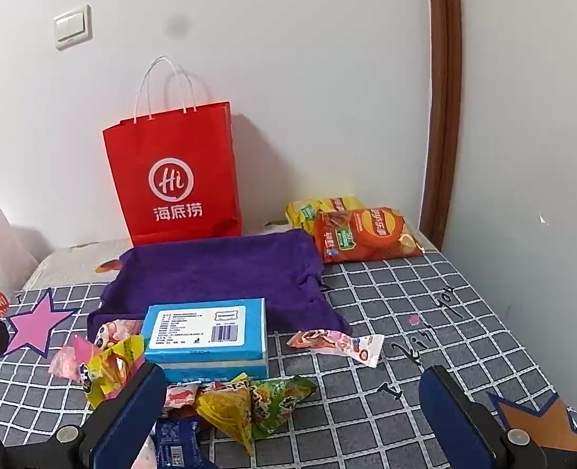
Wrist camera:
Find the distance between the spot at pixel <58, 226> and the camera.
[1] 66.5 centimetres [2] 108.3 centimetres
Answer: 1
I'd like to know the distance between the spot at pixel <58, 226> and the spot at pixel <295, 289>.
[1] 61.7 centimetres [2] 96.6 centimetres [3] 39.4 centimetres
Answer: 1
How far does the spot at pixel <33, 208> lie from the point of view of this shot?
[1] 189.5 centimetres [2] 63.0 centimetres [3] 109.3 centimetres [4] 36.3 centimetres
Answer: 2
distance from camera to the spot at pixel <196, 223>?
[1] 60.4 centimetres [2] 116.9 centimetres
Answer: 1
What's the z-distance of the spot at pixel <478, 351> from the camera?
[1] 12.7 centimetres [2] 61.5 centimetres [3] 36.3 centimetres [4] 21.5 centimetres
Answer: 3
